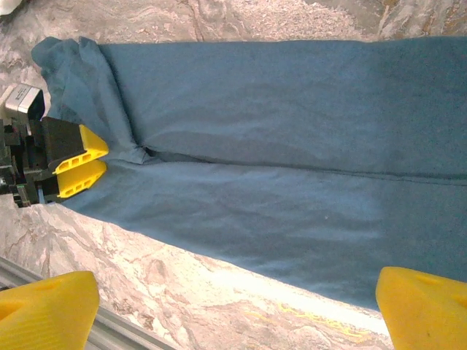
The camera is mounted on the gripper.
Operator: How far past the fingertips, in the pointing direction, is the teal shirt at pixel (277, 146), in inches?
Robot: 6.9 inches
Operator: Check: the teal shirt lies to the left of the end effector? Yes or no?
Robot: no
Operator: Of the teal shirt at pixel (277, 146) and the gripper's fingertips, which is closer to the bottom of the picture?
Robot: the gripper's fingertips
